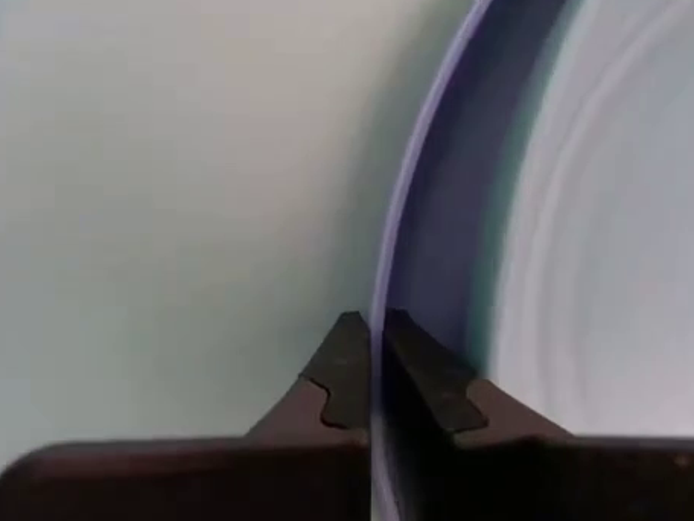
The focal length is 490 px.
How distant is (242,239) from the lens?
0.291 ft

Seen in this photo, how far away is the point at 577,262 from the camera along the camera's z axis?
0.115m

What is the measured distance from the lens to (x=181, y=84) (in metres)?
0.081

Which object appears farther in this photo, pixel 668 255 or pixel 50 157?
pixel 668 255

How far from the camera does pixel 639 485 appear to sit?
0.119 ft

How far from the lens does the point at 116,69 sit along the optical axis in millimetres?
78

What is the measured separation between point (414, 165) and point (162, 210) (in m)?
0.050

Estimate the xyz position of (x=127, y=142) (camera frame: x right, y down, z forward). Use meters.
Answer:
(-0.036, -0.019, 0.080)

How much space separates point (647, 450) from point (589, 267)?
8.7cm

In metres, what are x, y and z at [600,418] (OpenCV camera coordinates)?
(0.061, 0.038, 0.121)

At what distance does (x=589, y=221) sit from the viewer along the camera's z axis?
4.51 inches

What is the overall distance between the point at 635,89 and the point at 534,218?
0.117 ft

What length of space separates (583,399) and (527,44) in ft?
0.268

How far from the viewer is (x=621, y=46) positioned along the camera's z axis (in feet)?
0.354

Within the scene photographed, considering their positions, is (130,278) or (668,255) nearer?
(130,278)

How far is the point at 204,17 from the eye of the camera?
0.265 feet

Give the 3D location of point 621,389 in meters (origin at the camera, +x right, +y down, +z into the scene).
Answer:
(0.066, 0.031, 0.121)

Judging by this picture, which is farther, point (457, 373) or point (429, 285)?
point (429, 285)

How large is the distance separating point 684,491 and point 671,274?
99 mm

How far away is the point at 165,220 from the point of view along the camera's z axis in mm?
84

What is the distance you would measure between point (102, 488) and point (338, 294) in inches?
2.65
